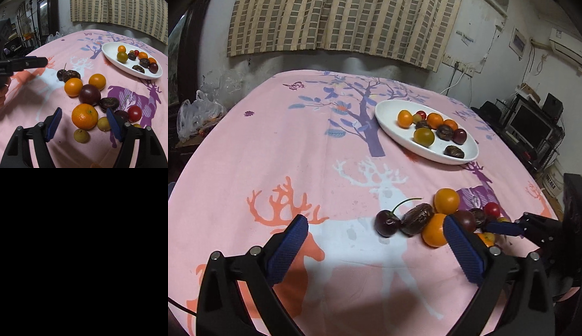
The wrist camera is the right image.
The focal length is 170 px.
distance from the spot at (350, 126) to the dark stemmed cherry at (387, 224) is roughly 0.217 meters
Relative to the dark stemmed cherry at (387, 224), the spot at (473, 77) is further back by 0.900 meters.
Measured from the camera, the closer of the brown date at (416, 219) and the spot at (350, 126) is the brown date at (416, 219).
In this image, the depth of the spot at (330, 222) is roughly 0.167 meters.
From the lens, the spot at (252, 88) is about 0.815 meters away.
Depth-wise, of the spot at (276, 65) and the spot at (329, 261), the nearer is the spot at (329, 261).
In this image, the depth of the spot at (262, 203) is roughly 0.155 meters.
